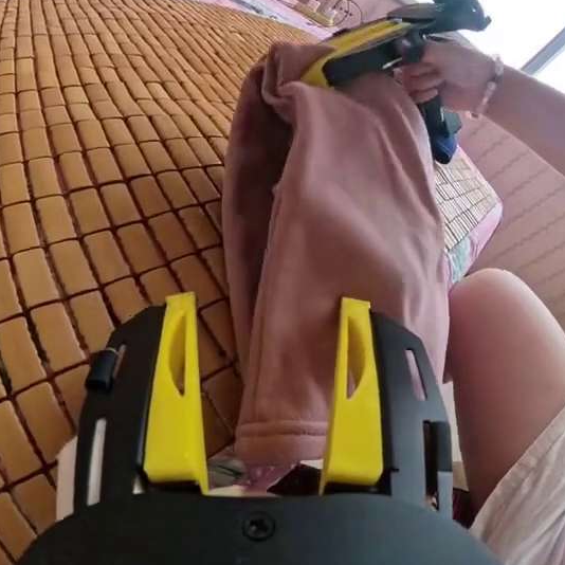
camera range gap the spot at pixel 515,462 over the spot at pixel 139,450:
20.3 cm.
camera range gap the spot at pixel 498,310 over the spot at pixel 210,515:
36.0 cm.
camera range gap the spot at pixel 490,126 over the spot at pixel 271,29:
80.0 cm.
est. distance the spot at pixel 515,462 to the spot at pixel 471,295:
28.0 cm.
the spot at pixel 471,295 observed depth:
45.9 cm.
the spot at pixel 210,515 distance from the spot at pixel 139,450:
2.6 cm.
